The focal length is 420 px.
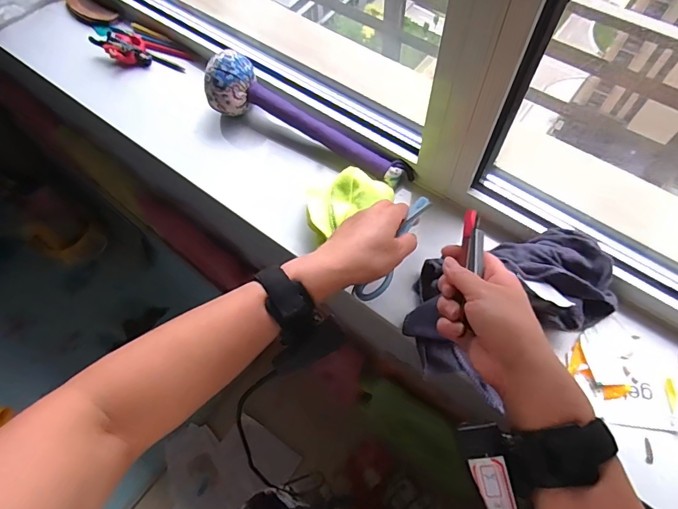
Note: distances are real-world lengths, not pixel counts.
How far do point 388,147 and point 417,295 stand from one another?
202 millimetres

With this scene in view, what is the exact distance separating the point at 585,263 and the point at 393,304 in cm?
21.0

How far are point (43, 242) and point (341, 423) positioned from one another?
1216mm

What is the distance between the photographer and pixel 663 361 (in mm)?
452

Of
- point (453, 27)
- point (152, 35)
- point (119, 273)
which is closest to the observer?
point (453, 27)

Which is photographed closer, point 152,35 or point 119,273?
point 152,35

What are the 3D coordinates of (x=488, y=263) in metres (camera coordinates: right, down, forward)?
(0.139, 0.008, 0.392)

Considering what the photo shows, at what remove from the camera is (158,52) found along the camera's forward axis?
2.279 ft

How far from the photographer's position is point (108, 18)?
74.8cm

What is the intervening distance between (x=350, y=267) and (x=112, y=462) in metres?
0.225

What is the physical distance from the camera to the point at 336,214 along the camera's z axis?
0.510 meters

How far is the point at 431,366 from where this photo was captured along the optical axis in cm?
46.2

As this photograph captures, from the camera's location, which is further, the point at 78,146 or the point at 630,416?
the point at 78,146

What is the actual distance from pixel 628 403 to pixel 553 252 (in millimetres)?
171

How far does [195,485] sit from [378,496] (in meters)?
0.554

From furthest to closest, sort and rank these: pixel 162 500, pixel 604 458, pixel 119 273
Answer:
pixel 119 273, pixel 162 500, pixel 604 458

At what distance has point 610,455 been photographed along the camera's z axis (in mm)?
278

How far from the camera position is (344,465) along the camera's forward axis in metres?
1.275

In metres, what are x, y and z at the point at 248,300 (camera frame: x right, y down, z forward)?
(-0.075, 0.038, 0.346)

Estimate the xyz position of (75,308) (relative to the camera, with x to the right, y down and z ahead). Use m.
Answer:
(-0.987, 0.204, 1.573)

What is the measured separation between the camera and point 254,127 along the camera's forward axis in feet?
2.058

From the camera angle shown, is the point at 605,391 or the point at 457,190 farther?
the point at 457,190

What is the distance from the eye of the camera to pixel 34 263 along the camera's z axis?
4.935 ft
